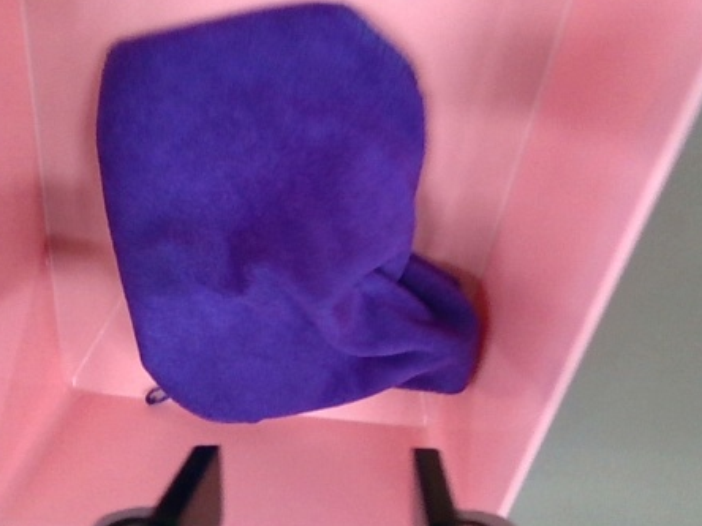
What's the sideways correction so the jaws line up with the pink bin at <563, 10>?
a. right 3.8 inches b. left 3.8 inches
a.
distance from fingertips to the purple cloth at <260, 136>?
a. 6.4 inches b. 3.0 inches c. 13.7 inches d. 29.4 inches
a.
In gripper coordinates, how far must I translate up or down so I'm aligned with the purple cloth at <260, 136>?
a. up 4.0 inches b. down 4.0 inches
a.
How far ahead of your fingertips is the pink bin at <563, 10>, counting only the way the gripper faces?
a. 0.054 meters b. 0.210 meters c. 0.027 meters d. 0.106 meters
d.
